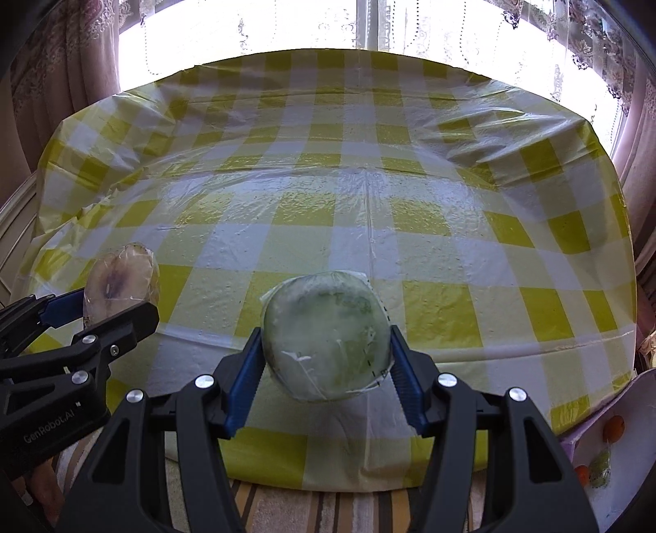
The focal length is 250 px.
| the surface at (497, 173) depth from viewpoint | 11.2 inches |
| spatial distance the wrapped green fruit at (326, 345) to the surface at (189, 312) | 4.7 inches |
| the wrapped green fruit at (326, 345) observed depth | 4.0 inches |
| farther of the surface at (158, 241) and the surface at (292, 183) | The surface at (292, 183) |
